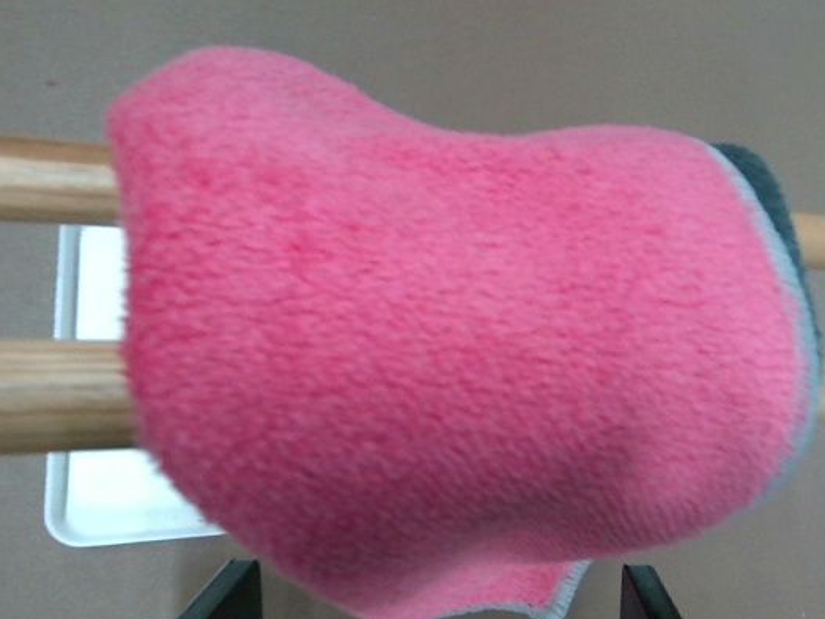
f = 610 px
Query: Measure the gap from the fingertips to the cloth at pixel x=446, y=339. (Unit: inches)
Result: 4.2
